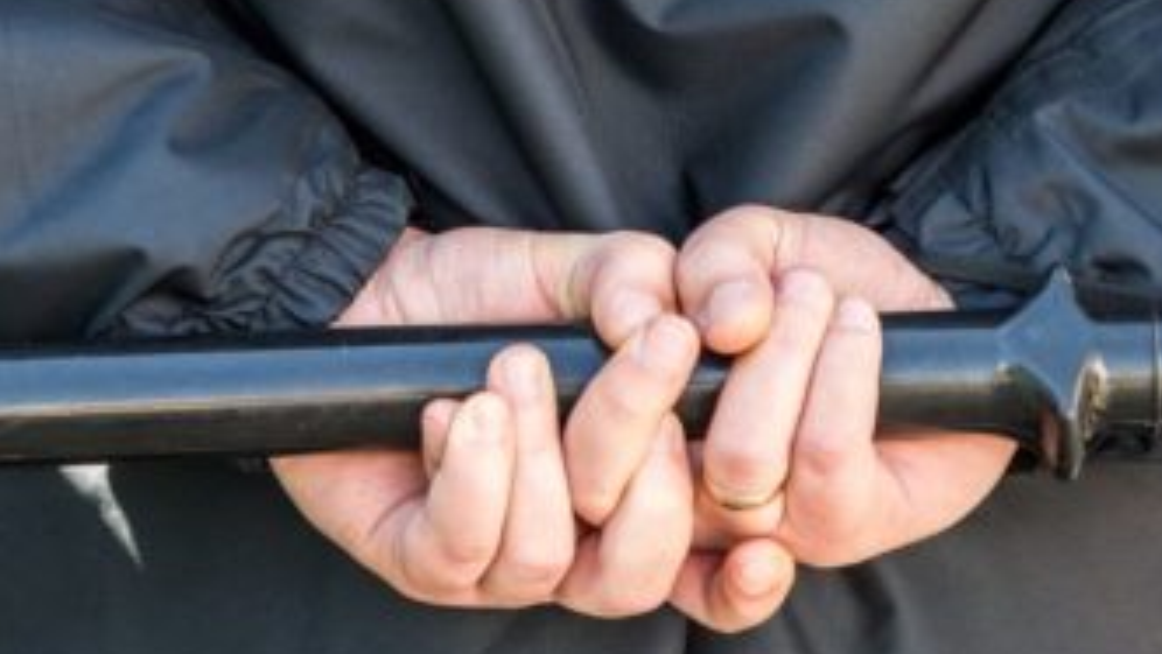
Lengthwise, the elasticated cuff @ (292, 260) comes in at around 0.090 m.
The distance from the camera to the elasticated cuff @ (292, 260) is 1.218 m.
